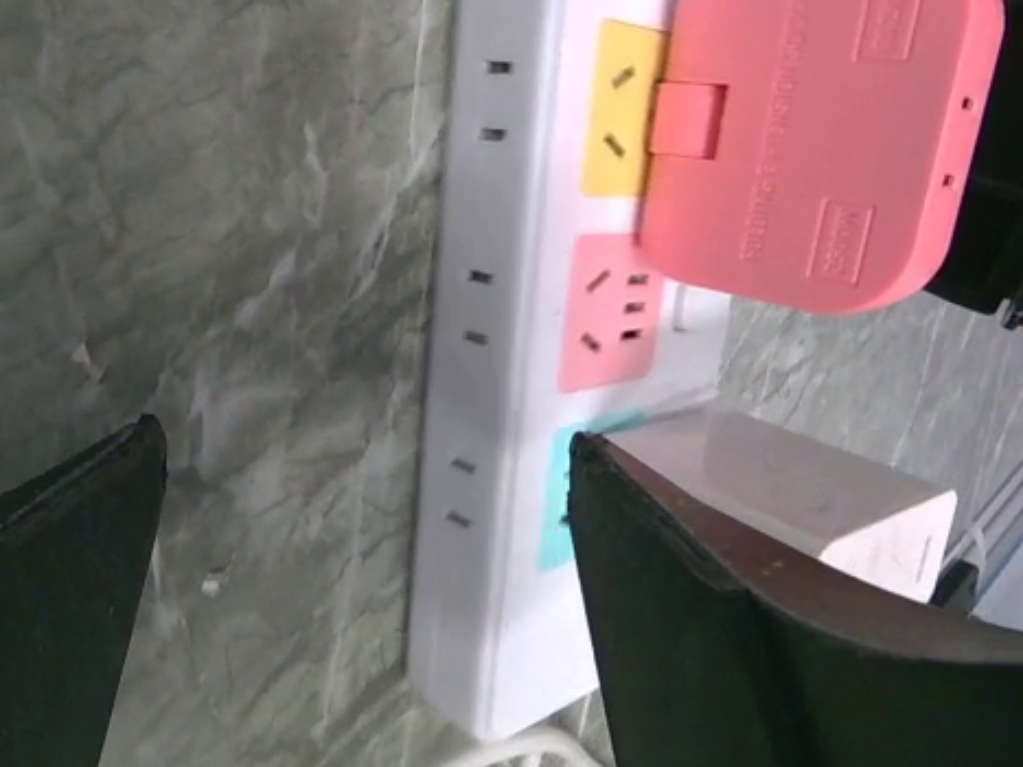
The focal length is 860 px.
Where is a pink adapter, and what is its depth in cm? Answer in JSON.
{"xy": [831, 60], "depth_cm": 15.6}
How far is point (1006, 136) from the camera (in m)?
0.174
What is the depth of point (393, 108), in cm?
17.6
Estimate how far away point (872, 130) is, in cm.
15.2
